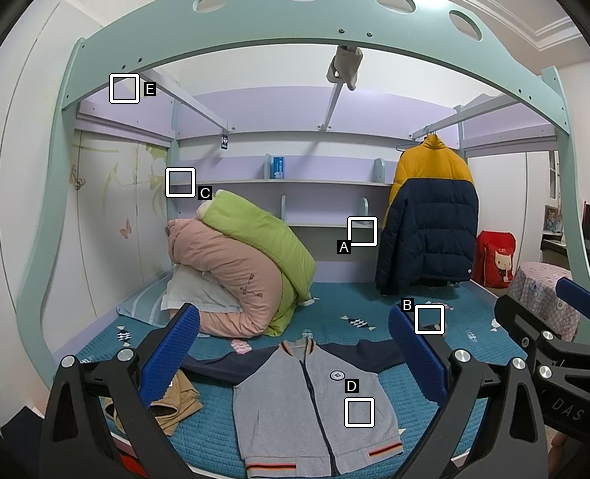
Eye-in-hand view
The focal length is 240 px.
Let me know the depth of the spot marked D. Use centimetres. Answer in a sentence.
In camera coordinates, the spot marked D has a depth of 51.9 centimeters.

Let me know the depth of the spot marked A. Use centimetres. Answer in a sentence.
Looking through the camera, the spot marked A is about 135.1 centimeters away.

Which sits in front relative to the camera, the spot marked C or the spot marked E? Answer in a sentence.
The spot marked C and the spot marked E differ in depth, and the closer of them is the spot marked E.

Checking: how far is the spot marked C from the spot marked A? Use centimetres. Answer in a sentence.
As the crow flies, the spot marked C to the spot marked A is 113.3 centimeters.

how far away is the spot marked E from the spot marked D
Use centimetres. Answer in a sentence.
Measured in 3D, the distance from the spot marked D to the spot marked E is 152.5 centimeters.

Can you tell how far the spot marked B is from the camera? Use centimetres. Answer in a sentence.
From the viewpoint of this photo, the spot marked B is 94.0 centimeters away.

